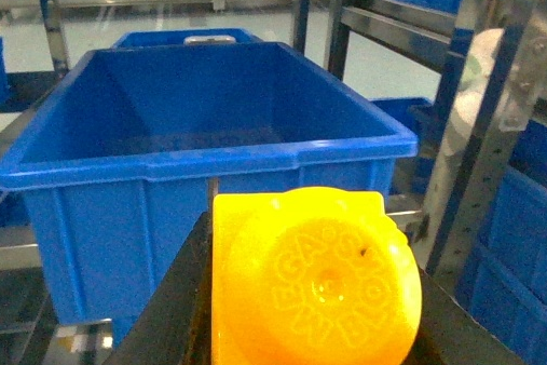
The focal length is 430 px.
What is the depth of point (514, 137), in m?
0.534
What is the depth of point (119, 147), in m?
0.735
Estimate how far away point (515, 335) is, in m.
0.693
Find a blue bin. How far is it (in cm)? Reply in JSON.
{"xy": [110, 180], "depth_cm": 32.8}
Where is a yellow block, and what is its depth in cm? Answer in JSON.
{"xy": [316, 284], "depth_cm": 6.2}
